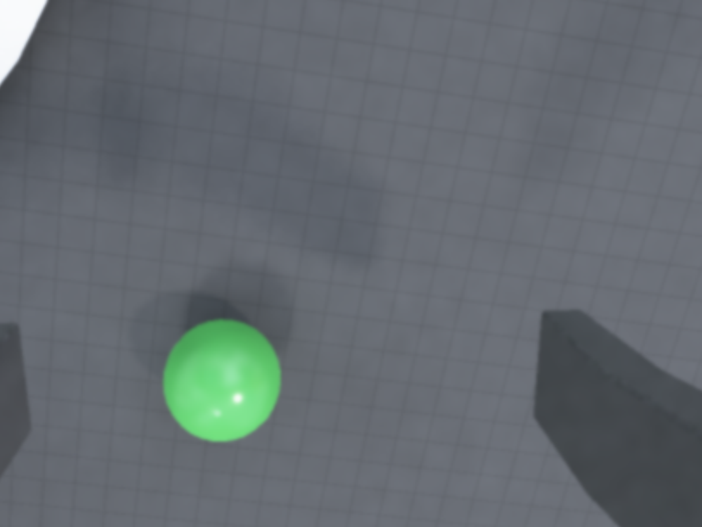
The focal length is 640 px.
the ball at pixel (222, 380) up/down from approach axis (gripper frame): 0.6 inches down.
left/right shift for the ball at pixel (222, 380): 0.6 inches left.
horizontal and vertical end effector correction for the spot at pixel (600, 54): 3.2 inches right; 2.3 inches up.
